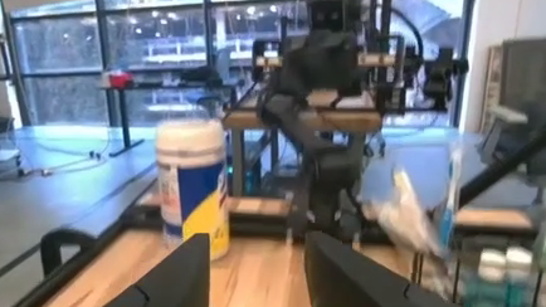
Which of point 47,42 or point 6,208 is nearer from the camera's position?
point 6,208

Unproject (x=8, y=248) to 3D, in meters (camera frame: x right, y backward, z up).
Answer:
(-1.748, -2.468, -0.626)

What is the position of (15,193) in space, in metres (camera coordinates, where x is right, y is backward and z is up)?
(-2.361, -3.465, -0.361)

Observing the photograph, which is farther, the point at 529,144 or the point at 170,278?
the point at 529,144

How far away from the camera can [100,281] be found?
1.871ft

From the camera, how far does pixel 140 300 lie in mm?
64

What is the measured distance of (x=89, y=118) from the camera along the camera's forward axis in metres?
5.137

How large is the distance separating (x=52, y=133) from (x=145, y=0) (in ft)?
6.987

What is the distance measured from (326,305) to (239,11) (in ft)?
15.823

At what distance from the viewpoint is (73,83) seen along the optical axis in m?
5.081

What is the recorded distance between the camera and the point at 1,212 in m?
3.048

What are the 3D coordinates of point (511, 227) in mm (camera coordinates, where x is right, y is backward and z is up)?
(388, -710, -122)

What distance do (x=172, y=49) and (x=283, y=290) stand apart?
465.6 cm

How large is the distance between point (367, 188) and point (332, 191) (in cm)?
275.2

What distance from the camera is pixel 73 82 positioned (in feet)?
16.672

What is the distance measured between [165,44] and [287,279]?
468.7 centimetres

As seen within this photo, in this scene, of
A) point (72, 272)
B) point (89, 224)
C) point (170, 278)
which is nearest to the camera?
point (170, 278)

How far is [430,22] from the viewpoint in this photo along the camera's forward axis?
4293 mm

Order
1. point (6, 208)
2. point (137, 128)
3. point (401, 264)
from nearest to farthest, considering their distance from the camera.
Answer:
point (401, 264), point (6, 208), point (137, 128)

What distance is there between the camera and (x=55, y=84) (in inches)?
201.40

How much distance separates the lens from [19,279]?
2.135 meters

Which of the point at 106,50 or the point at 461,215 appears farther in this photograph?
the point at 106,50

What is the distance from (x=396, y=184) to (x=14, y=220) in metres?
3.212
